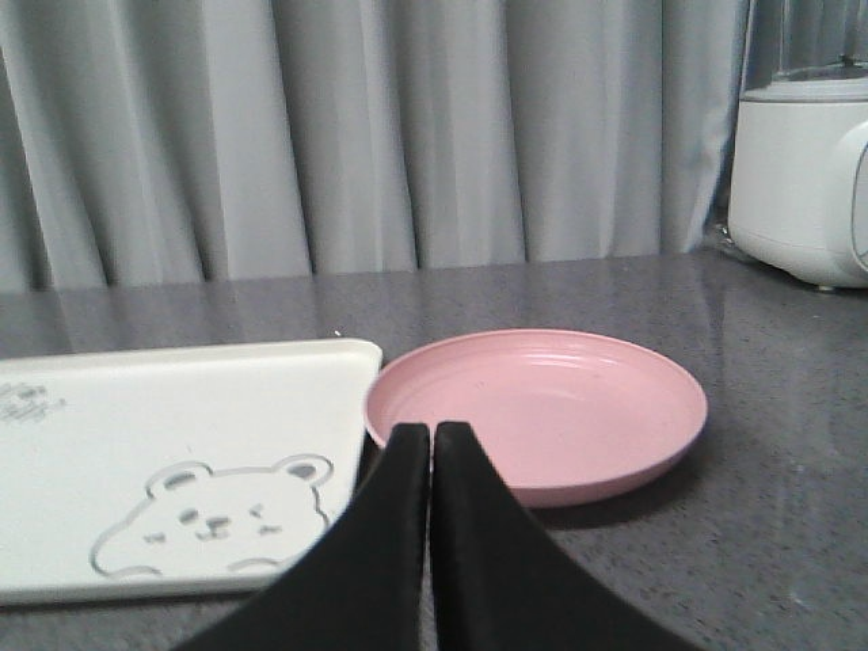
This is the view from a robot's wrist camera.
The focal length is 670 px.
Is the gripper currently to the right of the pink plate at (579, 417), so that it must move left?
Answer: No.
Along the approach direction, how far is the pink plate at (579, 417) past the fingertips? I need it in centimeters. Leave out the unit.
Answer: 25.6
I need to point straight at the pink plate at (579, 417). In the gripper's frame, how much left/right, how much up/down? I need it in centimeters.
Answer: right: 9.2, down: 14.1
